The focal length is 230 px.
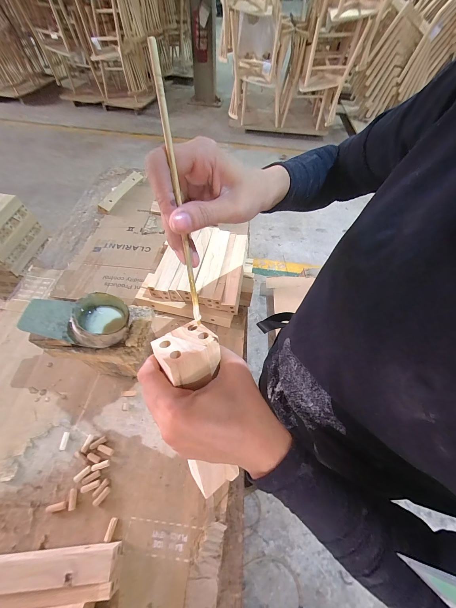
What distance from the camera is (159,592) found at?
0.348m

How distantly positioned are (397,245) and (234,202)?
0.134 meters

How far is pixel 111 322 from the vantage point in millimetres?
402

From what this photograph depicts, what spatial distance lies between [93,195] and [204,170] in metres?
0.932

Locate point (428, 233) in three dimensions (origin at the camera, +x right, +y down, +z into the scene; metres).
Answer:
(0.146, -0.052, 0.170)

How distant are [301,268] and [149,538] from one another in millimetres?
1636

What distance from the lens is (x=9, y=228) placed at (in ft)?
2.929

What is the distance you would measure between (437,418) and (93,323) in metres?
0.445

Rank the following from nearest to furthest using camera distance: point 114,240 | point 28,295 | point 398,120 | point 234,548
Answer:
point 398,120, point 234,548, point 28,295, point 114,240

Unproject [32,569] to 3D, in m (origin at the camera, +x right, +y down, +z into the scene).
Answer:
(-0.276, 0.375, 0.329)

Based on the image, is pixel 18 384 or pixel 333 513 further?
pixel 18 384

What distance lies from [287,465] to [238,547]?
13.06 inches

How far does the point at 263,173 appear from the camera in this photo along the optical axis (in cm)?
23.9

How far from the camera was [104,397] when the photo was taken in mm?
498

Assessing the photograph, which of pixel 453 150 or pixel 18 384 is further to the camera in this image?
pixel 18 384

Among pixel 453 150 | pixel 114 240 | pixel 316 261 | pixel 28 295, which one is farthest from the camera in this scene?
pixel 316 261

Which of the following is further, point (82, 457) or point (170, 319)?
point (170, 319)

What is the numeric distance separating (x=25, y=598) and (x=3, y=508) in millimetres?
139

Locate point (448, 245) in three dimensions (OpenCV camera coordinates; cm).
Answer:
(15.0, -4.0, 15.9)

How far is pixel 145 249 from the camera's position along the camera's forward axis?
0.740 metres

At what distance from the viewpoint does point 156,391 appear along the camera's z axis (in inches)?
7.44

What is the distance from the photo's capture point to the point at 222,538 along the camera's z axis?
0.379 m

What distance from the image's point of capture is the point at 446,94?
7.49 inches
